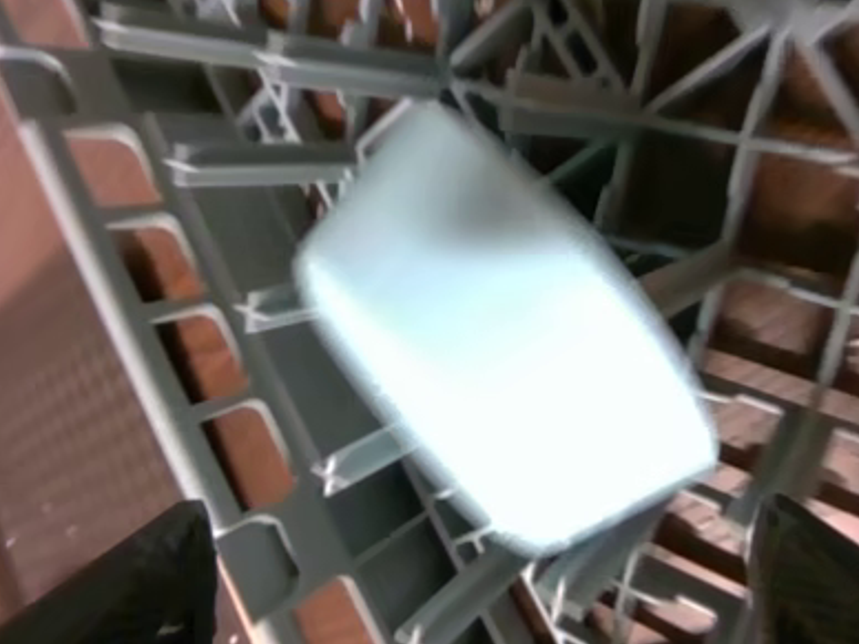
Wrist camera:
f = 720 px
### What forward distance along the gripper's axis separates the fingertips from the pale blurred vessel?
approximately 0.054 m

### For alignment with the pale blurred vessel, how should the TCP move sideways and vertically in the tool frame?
right by 0.002 m, then up by 0.001 m

